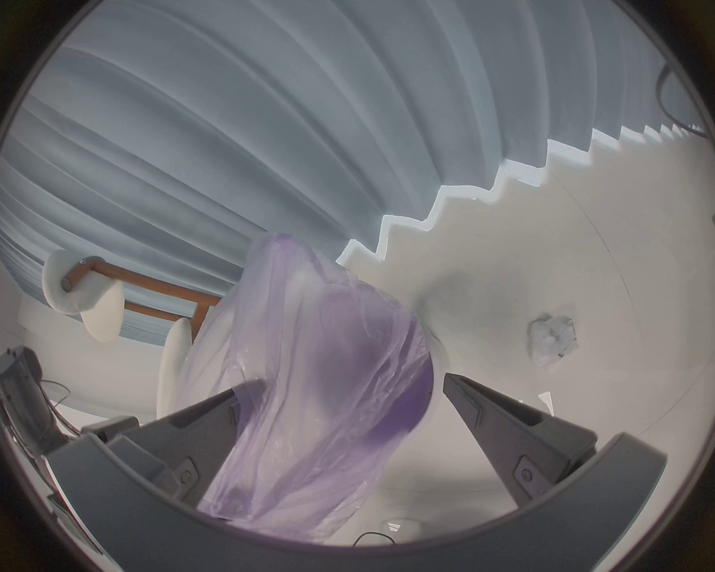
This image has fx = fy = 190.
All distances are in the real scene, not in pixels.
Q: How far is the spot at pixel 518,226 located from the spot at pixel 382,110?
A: 16.9 in
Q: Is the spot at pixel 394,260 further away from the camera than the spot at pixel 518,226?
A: Yes
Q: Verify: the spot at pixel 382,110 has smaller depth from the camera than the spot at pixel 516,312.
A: Yes
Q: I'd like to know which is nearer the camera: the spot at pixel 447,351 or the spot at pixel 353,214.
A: The spot at pixel 447,351
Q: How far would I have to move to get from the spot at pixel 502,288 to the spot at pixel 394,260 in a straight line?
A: 12.6 in
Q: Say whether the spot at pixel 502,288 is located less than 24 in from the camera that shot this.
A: Yes
